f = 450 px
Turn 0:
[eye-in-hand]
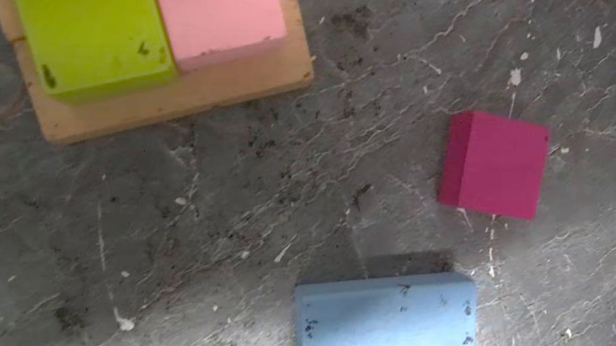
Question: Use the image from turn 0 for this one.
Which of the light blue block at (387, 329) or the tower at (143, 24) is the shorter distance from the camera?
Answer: The tower

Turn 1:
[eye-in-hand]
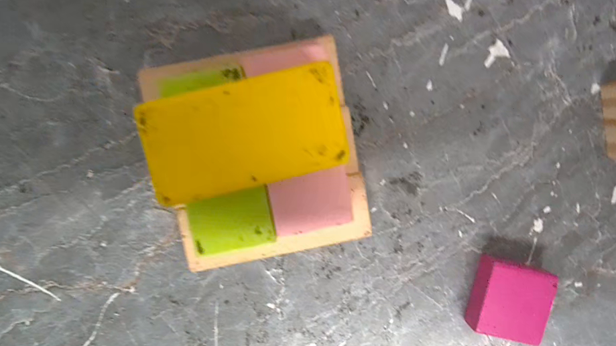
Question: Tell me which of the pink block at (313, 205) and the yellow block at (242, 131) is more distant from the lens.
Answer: The pink block

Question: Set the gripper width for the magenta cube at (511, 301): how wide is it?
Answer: 3.4 cm

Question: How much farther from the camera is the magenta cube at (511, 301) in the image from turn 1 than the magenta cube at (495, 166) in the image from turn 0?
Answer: 4.2 cm

